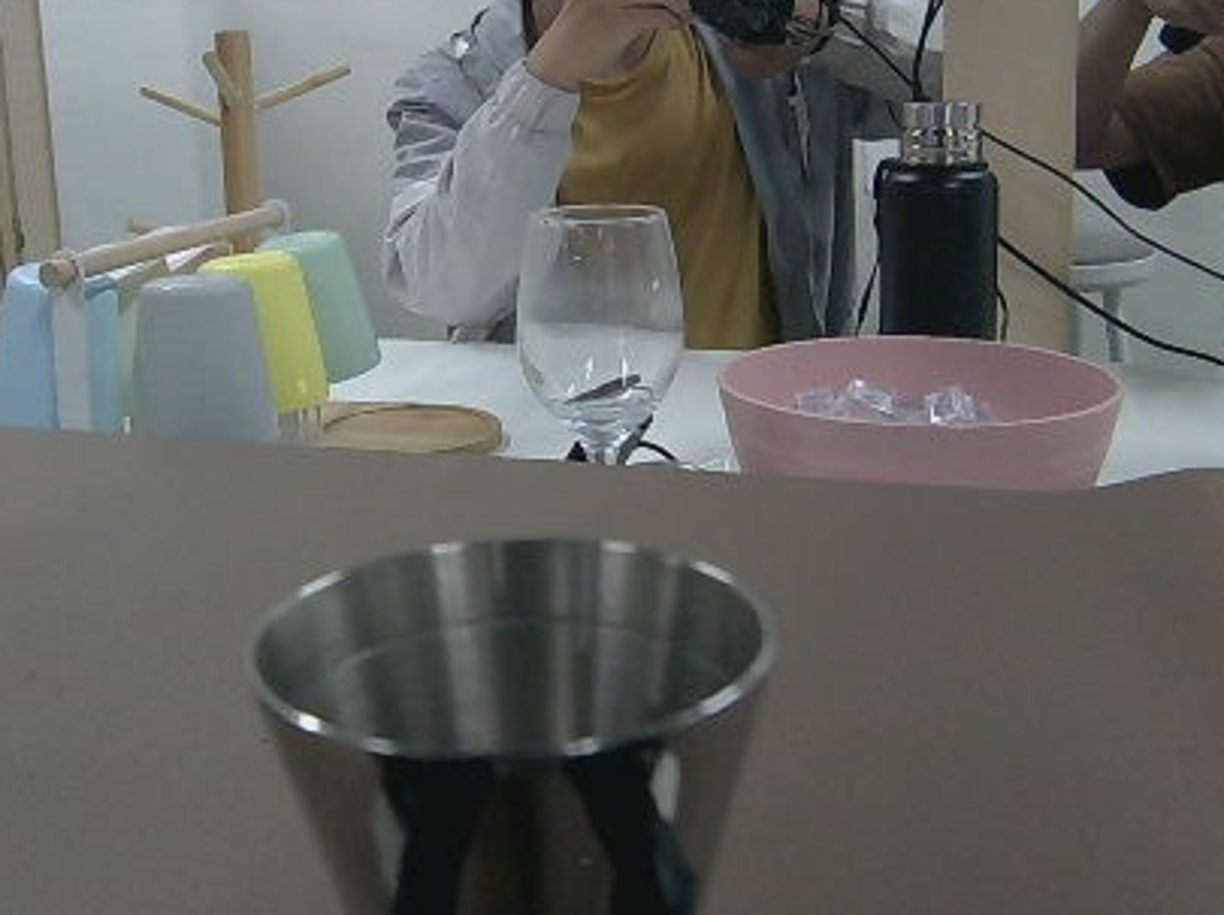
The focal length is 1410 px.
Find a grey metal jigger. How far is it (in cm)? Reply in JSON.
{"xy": [509, 720], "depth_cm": 14.7}
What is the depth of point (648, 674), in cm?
14.2
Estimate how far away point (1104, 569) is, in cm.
43.7
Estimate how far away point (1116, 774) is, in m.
0.316
